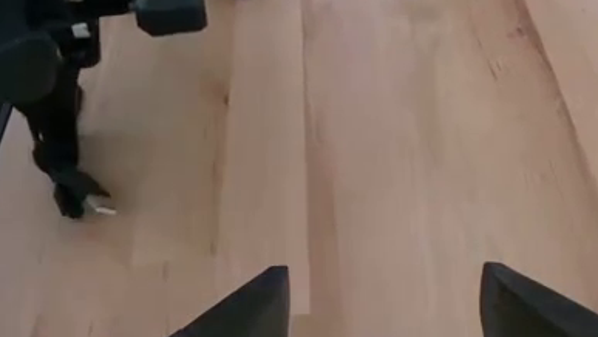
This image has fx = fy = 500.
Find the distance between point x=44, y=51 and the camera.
~193 millimetres

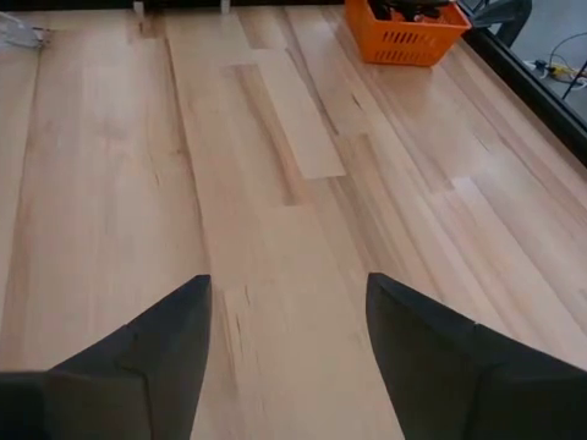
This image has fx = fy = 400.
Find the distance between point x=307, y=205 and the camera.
~334 millimetres

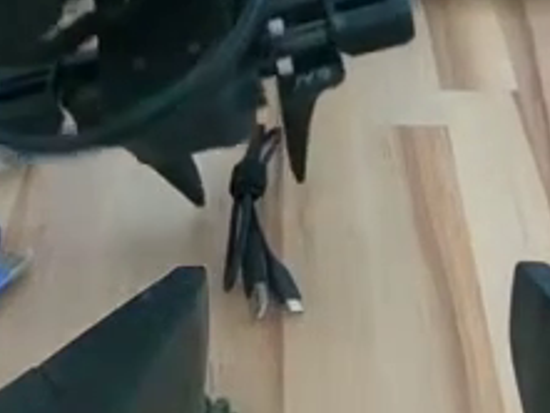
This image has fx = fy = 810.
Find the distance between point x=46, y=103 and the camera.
~315 millimetres

